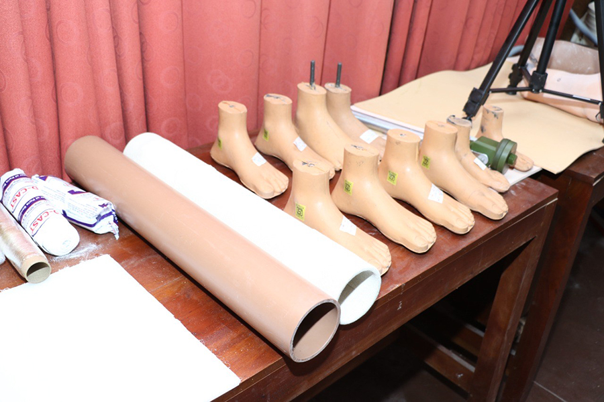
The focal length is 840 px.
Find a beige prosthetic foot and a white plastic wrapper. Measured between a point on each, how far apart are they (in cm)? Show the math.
Beige prosthetic foot: pixel (328, 214), depth ≈ 146.9 cm
White plastic wrapper: pixel (79, 205), depth ≈ 147.4 cm
Offset across the image ≈ 43.8 cm
Depth offset = 147.4 - 146.9 = 0.5 cm
Total distance = √(offset across the image² + depth offset²) = √(43.8² + 0.5²) = 43.8 cm
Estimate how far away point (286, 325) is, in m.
1.208
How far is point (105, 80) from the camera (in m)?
1.666
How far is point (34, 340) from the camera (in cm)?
125.4
